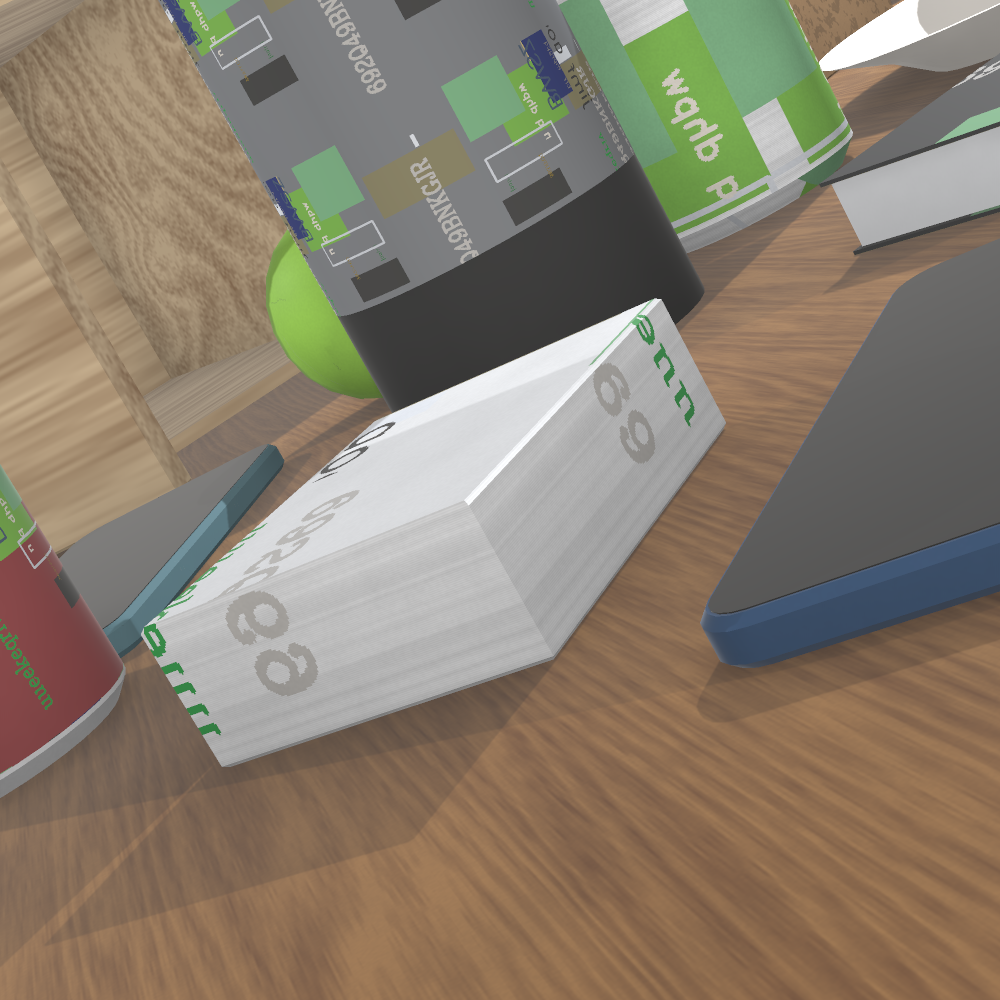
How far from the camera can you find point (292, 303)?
0.583 meters

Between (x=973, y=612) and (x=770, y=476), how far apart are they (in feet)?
0.317

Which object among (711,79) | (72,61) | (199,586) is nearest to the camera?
(199,586)

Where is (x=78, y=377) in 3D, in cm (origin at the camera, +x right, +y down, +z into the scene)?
(-13.6, -4.0, 63.9)

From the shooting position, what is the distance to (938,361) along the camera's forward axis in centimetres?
31.1

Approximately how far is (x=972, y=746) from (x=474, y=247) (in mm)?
286

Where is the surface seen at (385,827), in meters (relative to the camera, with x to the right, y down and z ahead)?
(-0.016, 0.045, 0.271)

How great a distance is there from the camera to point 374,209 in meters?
0.474

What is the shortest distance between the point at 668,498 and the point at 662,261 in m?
0.160

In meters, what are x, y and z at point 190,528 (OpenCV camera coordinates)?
(-0.083, 0.008, 0.531)

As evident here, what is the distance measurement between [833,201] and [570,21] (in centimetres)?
9.1

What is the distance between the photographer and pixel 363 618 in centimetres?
31.0

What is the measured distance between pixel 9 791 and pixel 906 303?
0.201 m

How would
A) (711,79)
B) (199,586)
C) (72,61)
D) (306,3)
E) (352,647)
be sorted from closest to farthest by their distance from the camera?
(352,647) < (199,586) < (306,3) < (711,79) < (72,61)

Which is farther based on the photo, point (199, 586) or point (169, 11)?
point (169, 11)

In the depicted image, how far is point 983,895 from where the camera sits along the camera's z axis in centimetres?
17.8

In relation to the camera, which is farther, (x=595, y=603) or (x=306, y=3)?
(x=306, y=3)

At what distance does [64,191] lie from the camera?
0.981 meters

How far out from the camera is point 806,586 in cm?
24.8

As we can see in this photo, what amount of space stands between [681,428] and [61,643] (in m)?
0.139

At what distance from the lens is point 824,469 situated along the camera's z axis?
289 mm

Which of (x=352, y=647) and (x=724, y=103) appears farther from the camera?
(x=724, y=103)

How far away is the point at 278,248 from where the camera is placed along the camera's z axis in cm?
59.3
